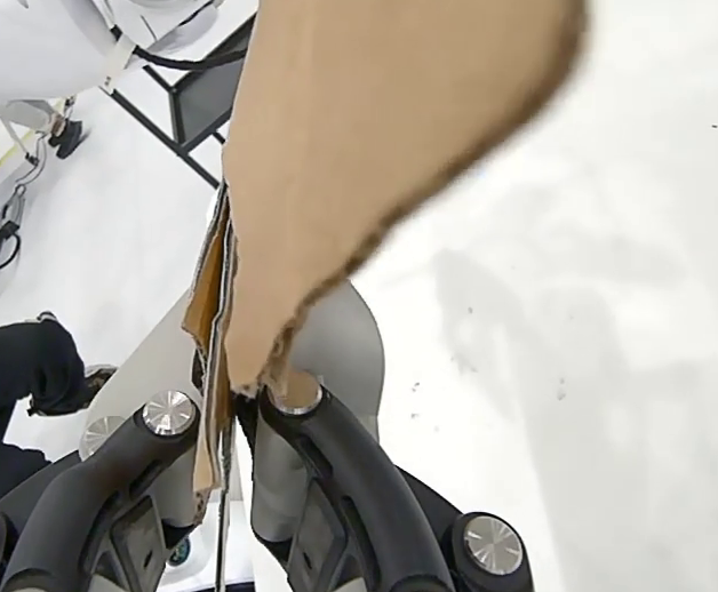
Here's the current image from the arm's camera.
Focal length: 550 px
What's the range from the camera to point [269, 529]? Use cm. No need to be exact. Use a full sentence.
Along the camera's viewing axis, point [269, 529] is 10 centimeters out.

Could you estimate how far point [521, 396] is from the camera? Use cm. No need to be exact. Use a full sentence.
From the lens, point [521, 396] is about 37 centimeters away.

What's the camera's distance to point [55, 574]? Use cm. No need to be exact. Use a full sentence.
In this image, the depth of point [55, 574] is roughly 6 centimeters.

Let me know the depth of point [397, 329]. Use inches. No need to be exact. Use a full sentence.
Relative to the camera, point [397, 329] sits at a depth of 17 inches.

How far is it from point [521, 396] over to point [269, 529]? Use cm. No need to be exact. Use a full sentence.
Point [269, 529] lies at a distance from point [521, 396] of about 30 centimeters.

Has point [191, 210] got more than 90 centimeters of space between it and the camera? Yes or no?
yes

